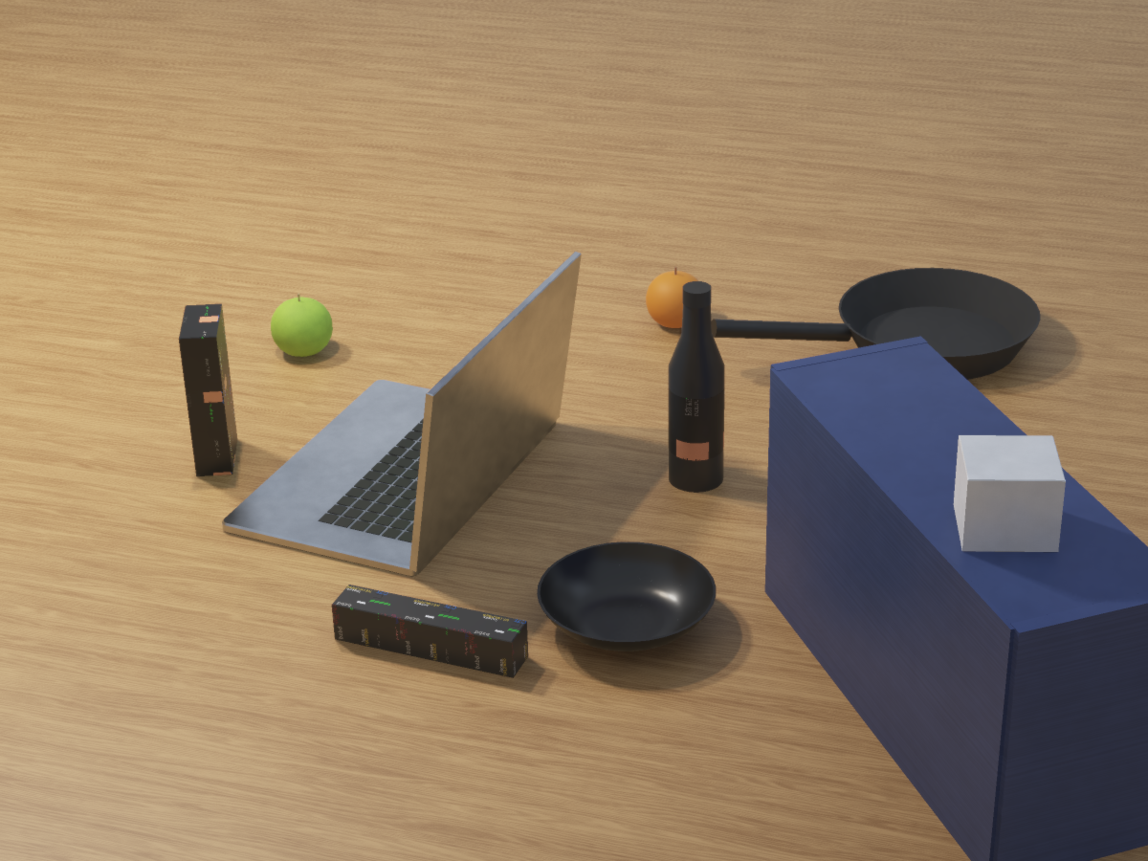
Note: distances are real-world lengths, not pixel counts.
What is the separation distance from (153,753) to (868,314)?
1.116 metres

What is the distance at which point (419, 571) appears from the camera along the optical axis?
219.5 centimetres

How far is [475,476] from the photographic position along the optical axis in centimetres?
226.0

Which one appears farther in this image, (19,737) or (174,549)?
(174,549)

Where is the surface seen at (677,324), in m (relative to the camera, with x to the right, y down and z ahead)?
(0.127, -0.130, 2.640)

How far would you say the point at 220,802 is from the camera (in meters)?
1.890

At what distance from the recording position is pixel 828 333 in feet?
8.372

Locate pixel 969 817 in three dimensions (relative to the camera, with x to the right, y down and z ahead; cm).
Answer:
(32.8, 32.1, 178.7)

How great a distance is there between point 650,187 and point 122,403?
2.877 ft

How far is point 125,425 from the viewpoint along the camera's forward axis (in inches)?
97.77

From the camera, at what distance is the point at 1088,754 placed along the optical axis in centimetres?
173.6

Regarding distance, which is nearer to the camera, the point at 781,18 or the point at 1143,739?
the point at 1143,739

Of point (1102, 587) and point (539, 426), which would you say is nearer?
point (1102, 587)

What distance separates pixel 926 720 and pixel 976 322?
919mm

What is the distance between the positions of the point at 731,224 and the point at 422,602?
1.027m

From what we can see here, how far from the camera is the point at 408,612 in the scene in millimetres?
2063

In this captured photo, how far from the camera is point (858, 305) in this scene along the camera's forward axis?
104.30 inches
